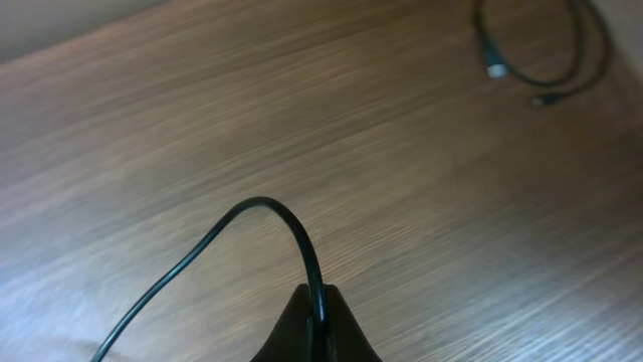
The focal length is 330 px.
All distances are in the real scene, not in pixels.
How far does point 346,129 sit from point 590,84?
320 millimetres

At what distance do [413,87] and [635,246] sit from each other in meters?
0.314

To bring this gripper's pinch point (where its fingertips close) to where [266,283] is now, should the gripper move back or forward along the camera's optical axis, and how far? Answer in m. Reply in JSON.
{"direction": "forward", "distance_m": 0.244}

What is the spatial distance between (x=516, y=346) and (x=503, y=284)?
2.54 inches

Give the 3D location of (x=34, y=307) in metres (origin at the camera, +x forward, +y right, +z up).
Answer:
(0.320, -0.281, -0.126)

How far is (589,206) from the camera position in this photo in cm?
37.8

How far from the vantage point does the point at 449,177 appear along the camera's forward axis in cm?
37.3

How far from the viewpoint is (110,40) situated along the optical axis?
376 mm

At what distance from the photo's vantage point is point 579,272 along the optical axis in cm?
36.3

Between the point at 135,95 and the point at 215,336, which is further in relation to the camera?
the point at 135,95

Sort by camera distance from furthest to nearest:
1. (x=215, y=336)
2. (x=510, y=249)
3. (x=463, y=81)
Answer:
(x=463, y=81), (x=510, y=249), (x=215, y=336)

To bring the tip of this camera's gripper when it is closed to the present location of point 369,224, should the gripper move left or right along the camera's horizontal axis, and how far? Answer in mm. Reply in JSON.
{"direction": "right", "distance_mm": 56}

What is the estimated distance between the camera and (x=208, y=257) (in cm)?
33.9

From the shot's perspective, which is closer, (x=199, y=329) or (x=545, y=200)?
(x=199, y=329)

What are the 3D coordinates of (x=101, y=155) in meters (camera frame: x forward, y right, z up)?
(0.351, -0.235, 0.027)

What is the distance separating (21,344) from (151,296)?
4.92 inches

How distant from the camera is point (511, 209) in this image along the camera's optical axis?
37.1cm

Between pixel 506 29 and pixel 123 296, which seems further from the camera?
pixel 506 29

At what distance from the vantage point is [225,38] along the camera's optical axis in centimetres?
38.6

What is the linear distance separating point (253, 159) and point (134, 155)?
130 millimetres

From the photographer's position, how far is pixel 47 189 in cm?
34.1

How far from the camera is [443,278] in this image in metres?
0.352

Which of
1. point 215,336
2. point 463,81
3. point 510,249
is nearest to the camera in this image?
point 215,336

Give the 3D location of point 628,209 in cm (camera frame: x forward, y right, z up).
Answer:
(38.1, 36.6, -3.4)

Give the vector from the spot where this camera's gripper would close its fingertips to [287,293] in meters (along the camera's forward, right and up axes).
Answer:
(0.244, -0.031, -0.082)

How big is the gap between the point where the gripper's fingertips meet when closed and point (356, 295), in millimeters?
265

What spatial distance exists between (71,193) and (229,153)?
0.170 meters
